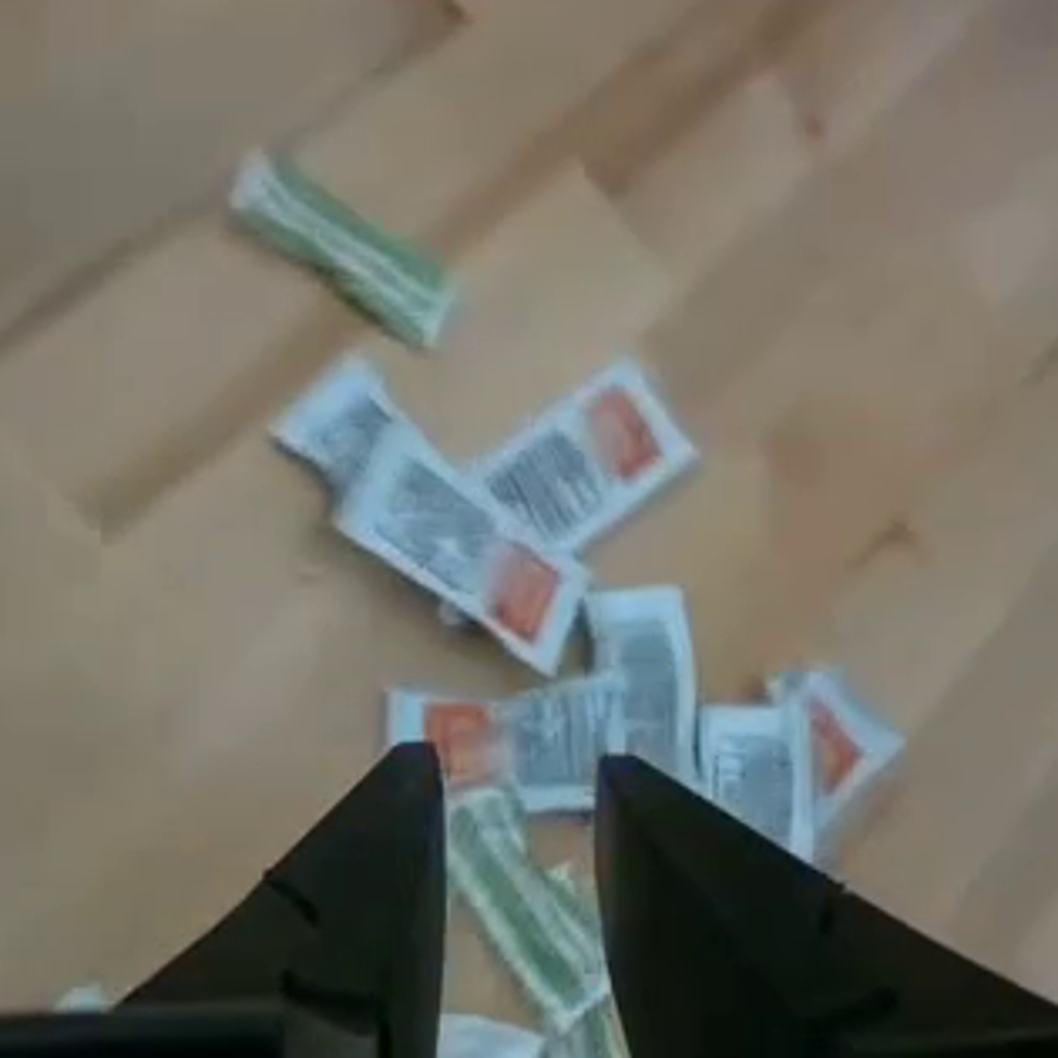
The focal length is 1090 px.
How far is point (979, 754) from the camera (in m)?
0.310
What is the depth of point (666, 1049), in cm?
8.3
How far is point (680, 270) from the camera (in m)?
0.287
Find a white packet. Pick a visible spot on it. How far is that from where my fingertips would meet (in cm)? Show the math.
Where the fingertips would meet: pixel (534, 797), depth ≈ 11.0 cm
White packet: pixel (418, 515), depth ≈ 24.8 cm
Forward = object depth - fingertip depth = 24.8 - 11.0 = 13.8 cm
Right of the fingertips ≈ -1.4 cm
Down from the fingertips ≈ -4.0 cm
Distance = √(forward² + right² + down²) = √(13.8² + (-1.4)² + (-4.0)²) = 14.4 cm
